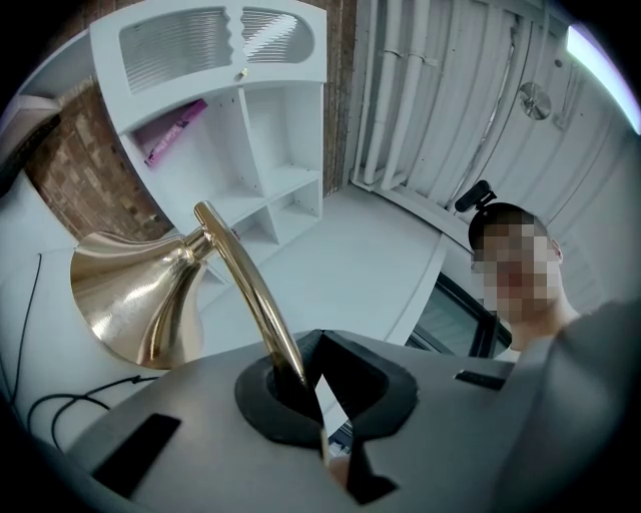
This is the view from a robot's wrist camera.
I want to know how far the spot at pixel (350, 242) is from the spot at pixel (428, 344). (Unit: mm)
Estimated: 945 millimeters.

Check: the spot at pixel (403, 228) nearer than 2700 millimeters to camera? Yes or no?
Yes.

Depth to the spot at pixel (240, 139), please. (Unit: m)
It's about 0.405 meters away.

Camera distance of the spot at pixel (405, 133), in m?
The depth is 0.767 meters.

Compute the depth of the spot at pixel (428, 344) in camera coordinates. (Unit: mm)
Looks like 867 millimeters.

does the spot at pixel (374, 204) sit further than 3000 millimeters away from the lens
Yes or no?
No.

